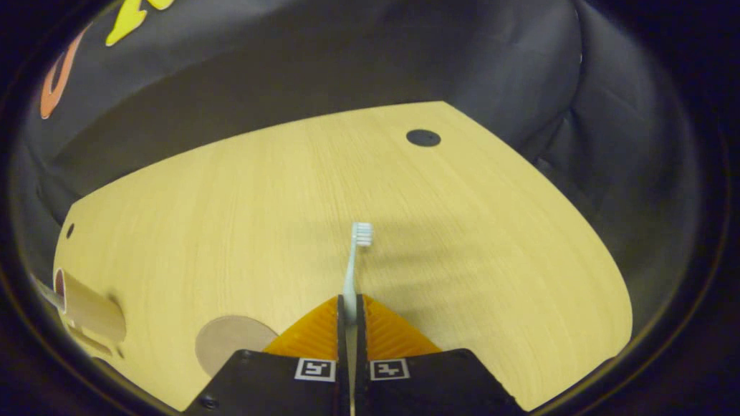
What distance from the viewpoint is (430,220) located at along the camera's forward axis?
252 millimetres

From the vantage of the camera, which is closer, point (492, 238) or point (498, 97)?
point (492, 238)

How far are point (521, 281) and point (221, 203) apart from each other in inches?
15.31

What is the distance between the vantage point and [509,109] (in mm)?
433

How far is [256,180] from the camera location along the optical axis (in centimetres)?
30.7

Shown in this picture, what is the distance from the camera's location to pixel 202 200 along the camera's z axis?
0.922 ft

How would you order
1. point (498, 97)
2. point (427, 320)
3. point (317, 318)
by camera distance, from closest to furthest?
point (317, 318), point (427, 320), point (498, 97)

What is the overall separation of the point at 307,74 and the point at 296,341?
1.352ft

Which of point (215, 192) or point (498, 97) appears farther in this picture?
point (498, 97)

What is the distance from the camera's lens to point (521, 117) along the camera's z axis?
44.8 cm

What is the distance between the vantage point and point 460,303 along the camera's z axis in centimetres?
18.4

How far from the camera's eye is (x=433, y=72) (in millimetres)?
366

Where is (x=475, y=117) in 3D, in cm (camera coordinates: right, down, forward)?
(25.1, -23.5, 46.0)

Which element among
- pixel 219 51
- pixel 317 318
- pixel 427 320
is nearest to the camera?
pixel 317 318

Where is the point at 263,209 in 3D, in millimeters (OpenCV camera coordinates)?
(-133, 3, 268)

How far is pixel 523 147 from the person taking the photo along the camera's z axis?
537 mm

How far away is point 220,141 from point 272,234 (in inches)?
12.22

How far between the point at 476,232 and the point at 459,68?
0.372m

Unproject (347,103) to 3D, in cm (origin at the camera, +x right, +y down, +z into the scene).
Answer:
(-4.2, -23.1, 40.4)

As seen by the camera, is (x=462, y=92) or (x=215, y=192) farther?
(x=462, y=92)

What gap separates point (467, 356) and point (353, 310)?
0.080m

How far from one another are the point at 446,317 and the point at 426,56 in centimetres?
45.6

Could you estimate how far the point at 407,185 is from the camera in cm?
29.2
